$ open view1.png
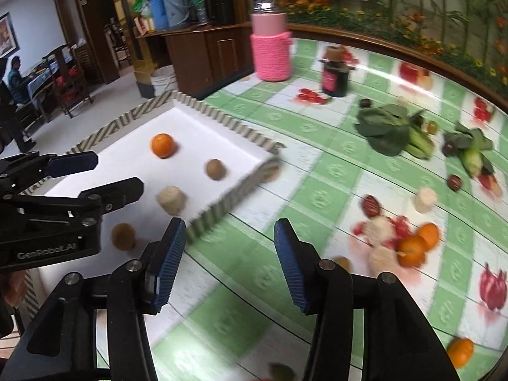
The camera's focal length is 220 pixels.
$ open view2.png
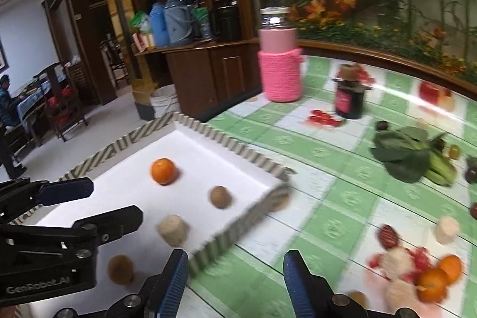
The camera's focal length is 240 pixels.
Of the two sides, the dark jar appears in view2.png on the right.
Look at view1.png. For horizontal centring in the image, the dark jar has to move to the left.
